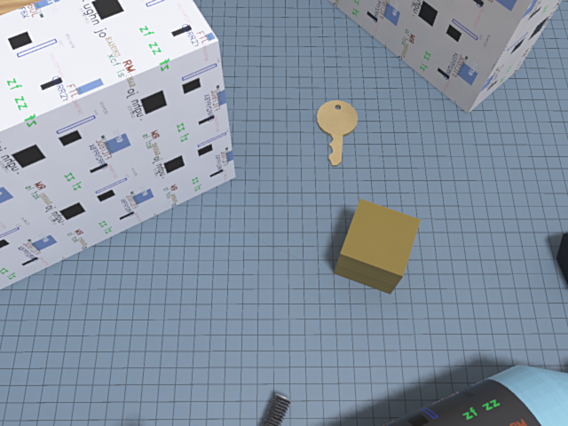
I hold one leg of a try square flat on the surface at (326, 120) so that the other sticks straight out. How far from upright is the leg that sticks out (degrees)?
0
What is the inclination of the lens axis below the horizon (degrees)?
66
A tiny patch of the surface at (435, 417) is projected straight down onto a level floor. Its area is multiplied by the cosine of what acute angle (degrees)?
58
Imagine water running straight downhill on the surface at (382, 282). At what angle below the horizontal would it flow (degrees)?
90
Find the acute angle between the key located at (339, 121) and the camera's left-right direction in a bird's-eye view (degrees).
76
